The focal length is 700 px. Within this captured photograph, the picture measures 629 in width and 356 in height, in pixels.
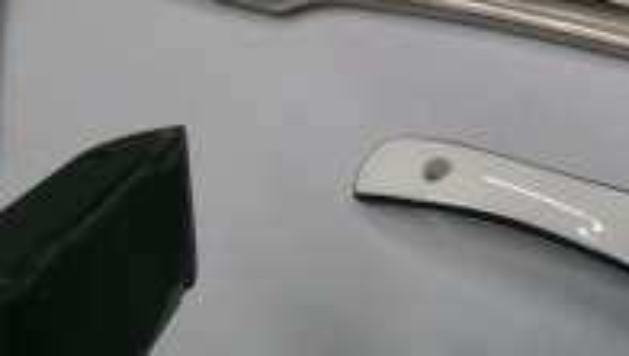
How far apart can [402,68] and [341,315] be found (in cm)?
6.4

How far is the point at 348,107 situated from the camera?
0.17 meters

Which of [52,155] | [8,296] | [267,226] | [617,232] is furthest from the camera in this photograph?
[52,155]

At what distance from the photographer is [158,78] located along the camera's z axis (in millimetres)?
188

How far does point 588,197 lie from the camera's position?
13.4cm

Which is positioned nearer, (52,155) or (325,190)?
(325,190)

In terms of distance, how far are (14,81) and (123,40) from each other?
0.03m

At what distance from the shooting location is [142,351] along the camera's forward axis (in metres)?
0.08

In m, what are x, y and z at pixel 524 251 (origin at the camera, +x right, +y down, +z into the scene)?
(0.042, 0.015, 0.136)

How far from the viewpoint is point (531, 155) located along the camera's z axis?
147 mm

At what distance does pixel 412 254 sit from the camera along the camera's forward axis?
14.2 centimetres

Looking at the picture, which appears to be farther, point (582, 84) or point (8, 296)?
point (582, 84)

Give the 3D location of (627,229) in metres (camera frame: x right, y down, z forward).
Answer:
(0.061, 0.010, 0.129)

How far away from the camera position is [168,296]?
0.271ft

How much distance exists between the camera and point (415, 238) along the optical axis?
14.3 centimetres

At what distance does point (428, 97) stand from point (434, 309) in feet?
0.17

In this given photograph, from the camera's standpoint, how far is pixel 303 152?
0.16m

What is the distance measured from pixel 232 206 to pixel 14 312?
0.321 ft

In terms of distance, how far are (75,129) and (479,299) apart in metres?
0.11

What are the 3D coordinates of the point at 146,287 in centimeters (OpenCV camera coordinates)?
(-1.7, 1.1, 7.8)

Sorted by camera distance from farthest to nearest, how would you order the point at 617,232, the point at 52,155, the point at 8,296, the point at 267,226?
the point at 52,155 > the point at 267,226 > the point at 617,232 > the point at 8,296

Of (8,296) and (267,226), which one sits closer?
(8,296)

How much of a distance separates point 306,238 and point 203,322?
25mm
